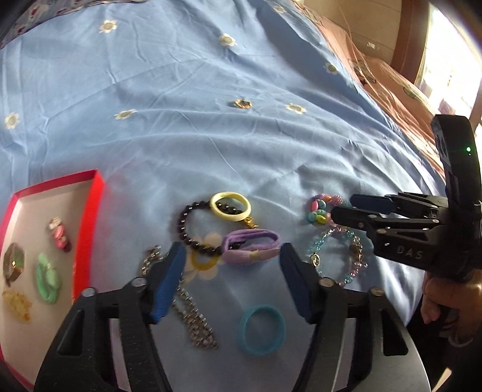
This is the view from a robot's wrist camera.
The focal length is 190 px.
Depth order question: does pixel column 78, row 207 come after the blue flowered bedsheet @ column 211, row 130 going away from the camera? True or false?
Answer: false
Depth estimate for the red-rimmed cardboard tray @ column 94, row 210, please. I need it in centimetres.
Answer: 16.5 cm
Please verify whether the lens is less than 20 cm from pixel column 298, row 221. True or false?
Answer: true
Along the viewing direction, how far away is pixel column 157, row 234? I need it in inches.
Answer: 6.5 in
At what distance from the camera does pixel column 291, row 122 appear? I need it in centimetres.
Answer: 26.3 cm
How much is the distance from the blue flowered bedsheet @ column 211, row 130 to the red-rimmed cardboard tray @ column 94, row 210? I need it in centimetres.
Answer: 18.7 cm
